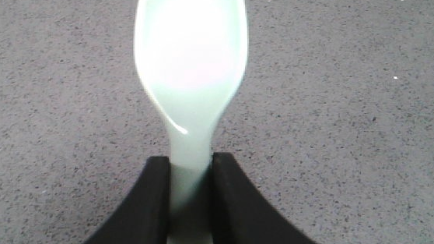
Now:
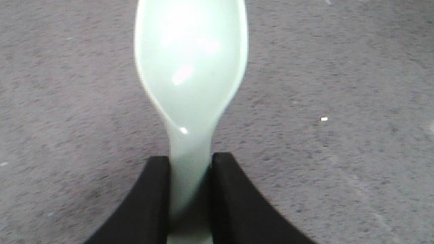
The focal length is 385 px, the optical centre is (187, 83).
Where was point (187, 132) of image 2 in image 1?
moved
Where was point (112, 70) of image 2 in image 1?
[335, 22]
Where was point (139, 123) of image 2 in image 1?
[356, 71]
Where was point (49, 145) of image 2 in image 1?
[279, 67]
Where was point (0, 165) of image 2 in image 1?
hidden
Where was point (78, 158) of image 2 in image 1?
[302, 84]
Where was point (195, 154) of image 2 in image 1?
moved
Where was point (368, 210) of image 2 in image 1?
out of view
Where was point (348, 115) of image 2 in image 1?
out of view
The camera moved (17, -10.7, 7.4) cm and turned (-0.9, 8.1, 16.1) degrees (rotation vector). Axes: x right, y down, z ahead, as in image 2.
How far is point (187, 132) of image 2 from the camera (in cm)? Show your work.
Same point in image 1: it moved, so can't triangulate
Depth: about 11.4 cm
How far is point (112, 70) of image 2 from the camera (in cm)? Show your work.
Same point in image 1: (335, 22)
Lens distortion: small
Without the rotation = (335, 22) rotated by (0.9, -8.1, -16.1) degrees = (254, -12)
Shift in x = 254 - 112 = 142 px
Pixels from centre = 254 - 187 = 67 px
Depth = (focal length * move right - pixels from centre * move ahead) / shift = (385 * 17 - 67 * 7.4) / 142 = (6545 - 495.8) / 142 = 6049.2 / 142 = 42.6 cm
